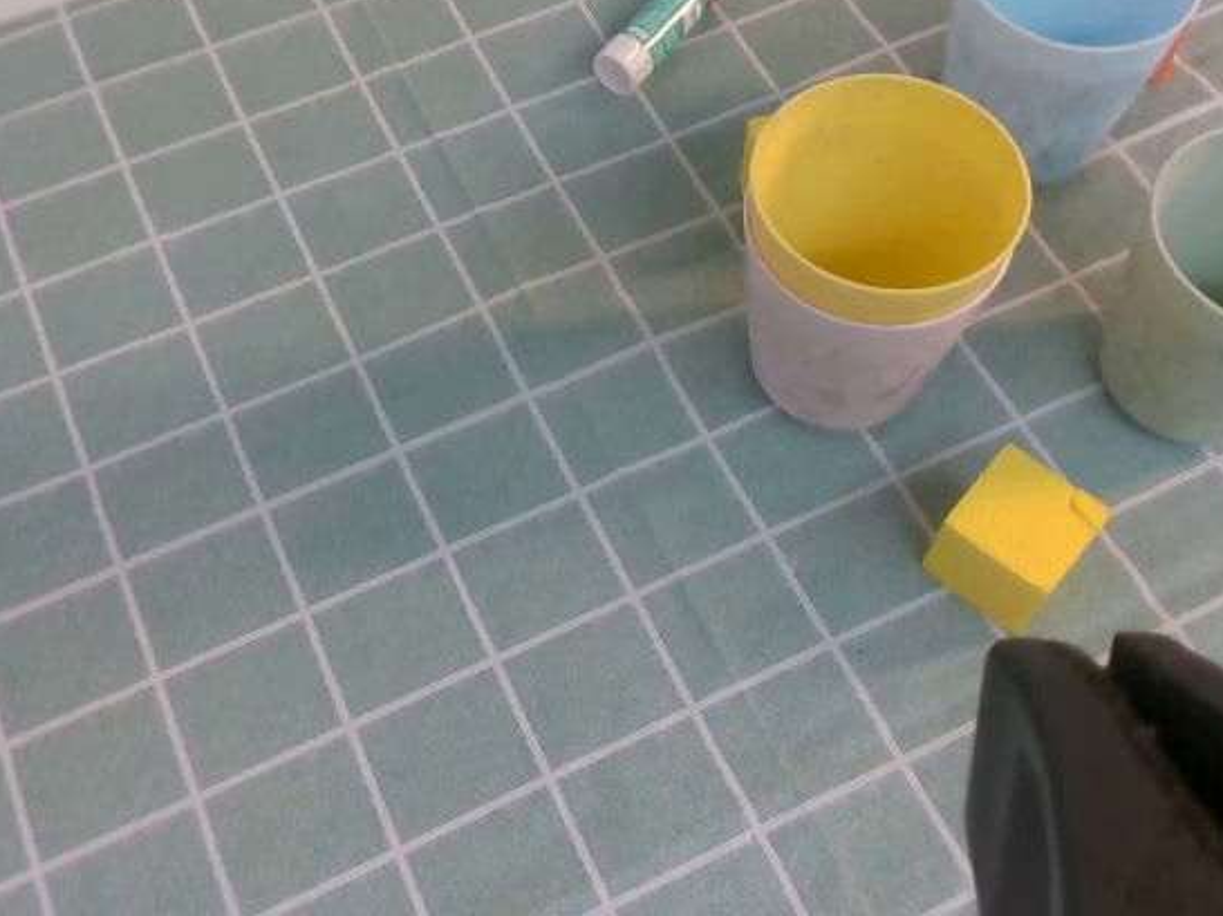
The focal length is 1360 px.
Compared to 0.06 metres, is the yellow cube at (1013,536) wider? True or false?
false
